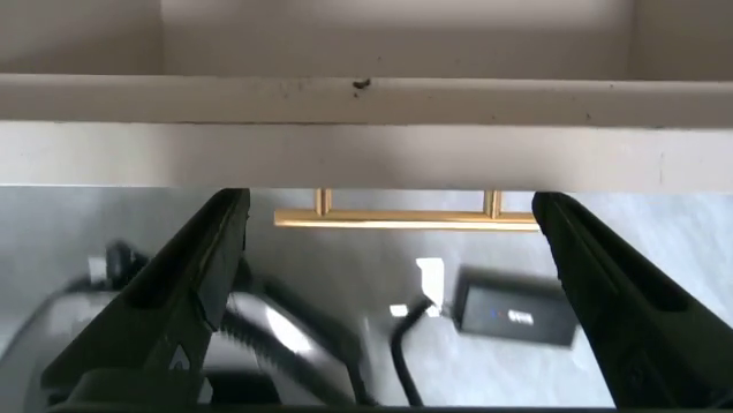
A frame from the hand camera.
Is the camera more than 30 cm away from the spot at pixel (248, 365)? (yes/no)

yes

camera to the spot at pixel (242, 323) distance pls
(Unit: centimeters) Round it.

It's roughly 44 cm from the lens.

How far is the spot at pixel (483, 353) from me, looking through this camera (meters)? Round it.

Roughly 0.73 m.

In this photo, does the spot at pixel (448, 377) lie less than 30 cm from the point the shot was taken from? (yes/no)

no

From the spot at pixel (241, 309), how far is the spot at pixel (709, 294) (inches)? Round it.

Just about 33 in.

